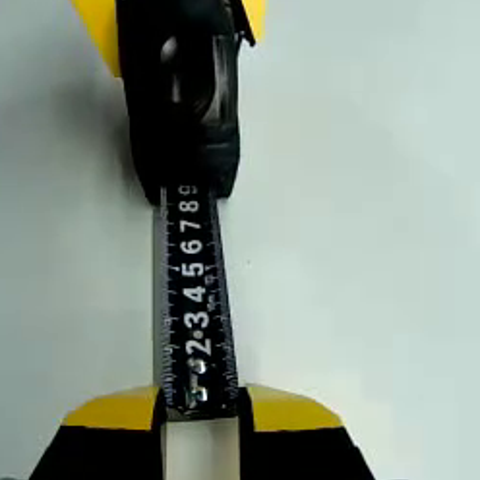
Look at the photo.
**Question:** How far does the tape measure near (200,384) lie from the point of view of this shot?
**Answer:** Roughly 0.114 m from the viewpoint.

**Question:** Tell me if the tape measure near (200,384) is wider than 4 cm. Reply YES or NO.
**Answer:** NO.

